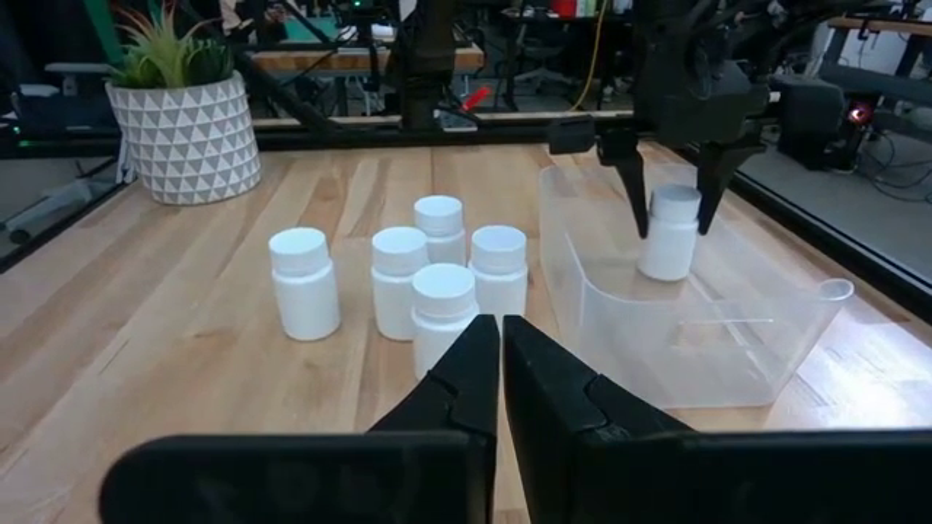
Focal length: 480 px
hand lateral shift for the outer bottle at <302, 264>	Left: 0.113 metres.
approach-axis distance from the jaw tips to the outer bottle at <302, 264>	0.184 metres.
the round cap at <399, 242> side relative to gripper (left/right)	Left.
